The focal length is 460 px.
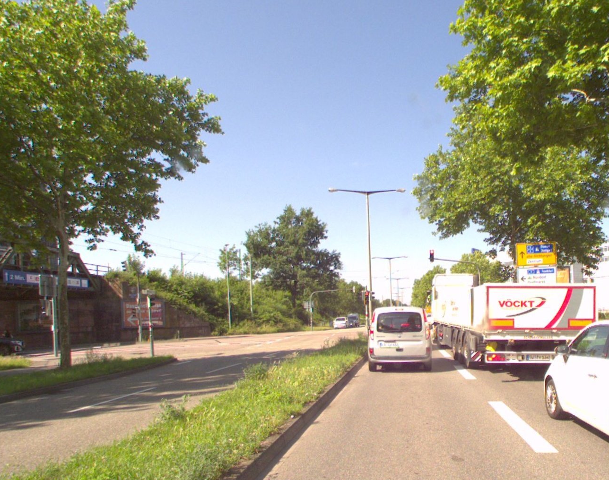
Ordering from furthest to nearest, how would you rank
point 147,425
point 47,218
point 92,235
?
point 92,235 > point 47,218 > point 147,425

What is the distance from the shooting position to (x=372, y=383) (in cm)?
992

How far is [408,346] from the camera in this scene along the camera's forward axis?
1164cm

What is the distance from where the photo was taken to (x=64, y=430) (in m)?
7.55

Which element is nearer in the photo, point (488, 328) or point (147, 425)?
point (147, 425)

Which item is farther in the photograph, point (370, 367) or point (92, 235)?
point (92, 235)

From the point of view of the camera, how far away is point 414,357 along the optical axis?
453 inches

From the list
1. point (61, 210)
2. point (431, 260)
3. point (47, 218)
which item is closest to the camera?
point (61, 210)

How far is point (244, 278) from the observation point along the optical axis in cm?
6688

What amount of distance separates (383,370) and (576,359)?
24.5ft

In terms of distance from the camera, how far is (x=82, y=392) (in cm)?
1258

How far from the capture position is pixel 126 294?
164 ft

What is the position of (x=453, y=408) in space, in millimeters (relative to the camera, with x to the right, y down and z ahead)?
(2395, 2660, 6813)

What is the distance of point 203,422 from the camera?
5663 millimetres

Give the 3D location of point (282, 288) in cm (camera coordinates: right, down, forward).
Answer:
(-323, 842, 8120)

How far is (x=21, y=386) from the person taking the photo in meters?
13.1

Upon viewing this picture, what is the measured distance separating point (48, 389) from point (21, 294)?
38373 millimetres

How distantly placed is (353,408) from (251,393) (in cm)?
166

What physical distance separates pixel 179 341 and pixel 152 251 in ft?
74.9

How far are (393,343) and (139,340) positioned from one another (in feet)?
115

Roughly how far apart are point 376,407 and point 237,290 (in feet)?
198

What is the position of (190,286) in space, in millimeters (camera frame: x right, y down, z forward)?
(-12362, 5490, 55360)

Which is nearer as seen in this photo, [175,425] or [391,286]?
[175,425]
